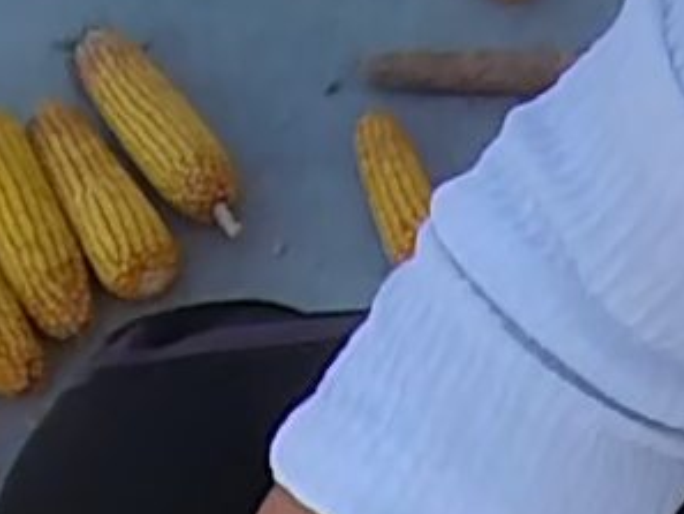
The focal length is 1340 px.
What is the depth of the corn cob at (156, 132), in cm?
89.1
